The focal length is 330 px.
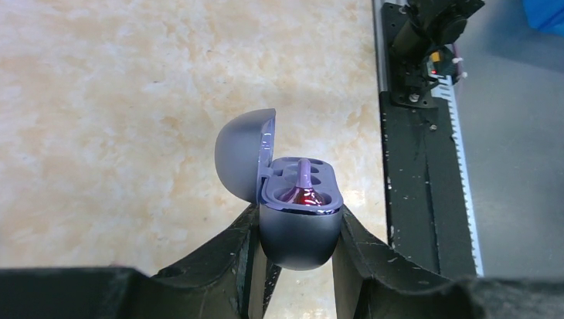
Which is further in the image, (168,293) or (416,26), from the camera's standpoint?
(416,26)

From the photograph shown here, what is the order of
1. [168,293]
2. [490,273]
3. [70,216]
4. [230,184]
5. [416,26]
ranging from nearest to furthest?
[168,293], [230,184], [70,216], [490,273], [416,26]

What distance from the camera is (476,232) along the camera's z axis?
0.435m

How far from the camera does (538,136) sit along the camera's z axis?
52.9cm

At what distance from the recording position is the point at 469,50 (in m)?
0.571

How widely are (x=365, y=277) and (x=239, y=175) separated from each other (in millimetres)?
49

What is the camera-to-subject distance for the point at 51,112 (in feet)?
1.245

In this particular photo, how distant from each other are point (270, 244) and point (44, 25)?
0.462m

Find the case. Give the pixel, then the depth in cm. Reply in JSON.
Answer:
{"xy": [299, 242], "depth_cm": 10.0}

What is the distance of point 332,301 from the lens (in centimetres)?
36.6

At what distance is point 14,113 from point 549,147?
746 mm

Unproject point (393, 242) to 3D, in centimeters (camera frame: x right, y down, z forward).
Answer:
(13.9, 10.4, 40.7)

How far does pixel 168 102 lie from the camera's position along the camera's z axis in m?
0.415

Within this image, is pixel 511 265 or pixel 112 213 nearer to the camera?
pixel 112 213

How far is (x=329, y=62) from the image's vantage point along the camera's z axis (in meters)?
0.496

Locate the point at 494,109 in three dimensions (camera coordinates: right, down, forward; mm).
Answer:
(350, -83, 530)

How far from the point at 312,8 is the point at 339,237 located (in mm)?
501

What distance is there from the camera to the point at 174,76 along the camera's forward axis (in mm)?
430
